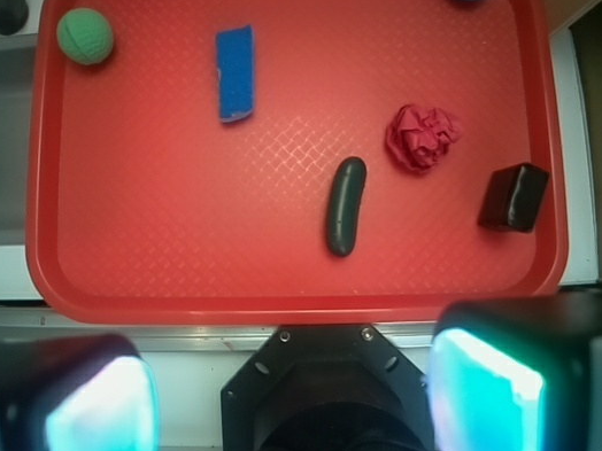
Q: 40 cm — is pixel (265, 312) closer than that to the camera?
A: yes
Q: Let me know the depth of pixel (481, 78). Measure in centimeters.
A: Depth: 29.4 cm.
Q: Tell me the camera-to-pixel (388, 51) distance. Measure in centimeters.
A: Estimated at 29.3 cm.
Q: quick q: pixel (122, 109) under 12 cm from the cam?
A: no
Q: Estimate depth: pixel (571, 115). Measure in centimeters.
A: Maybe 29.7 cm.
